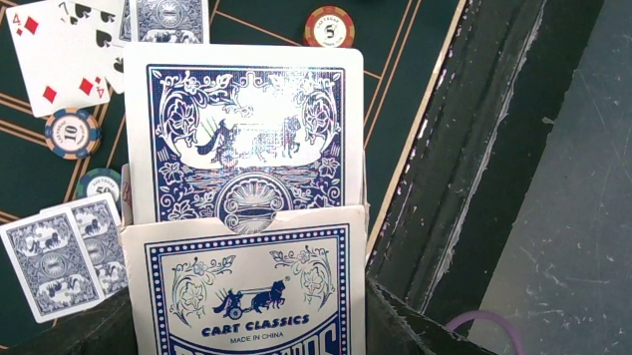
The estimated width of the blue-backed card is 0.06 metres.
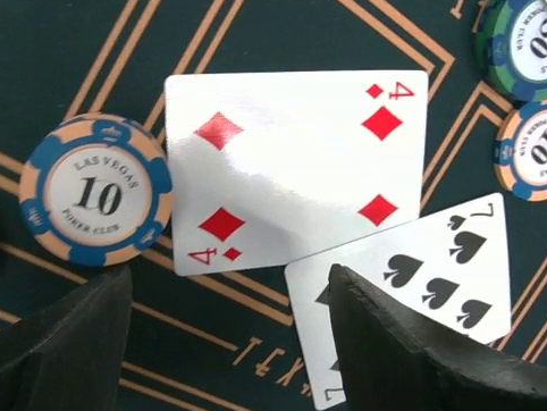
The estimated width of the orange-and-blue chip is 0.04 metres.
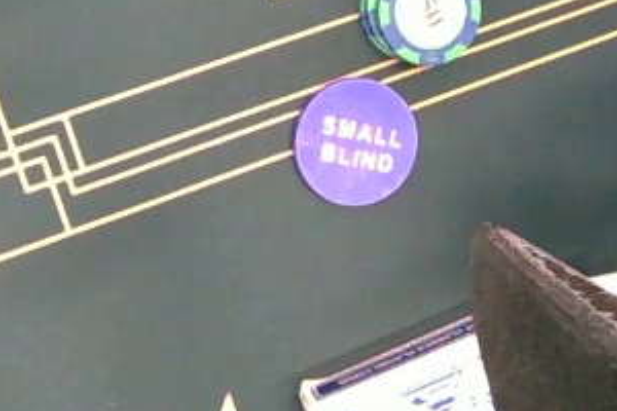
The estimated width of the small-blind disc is 0.05 metres.
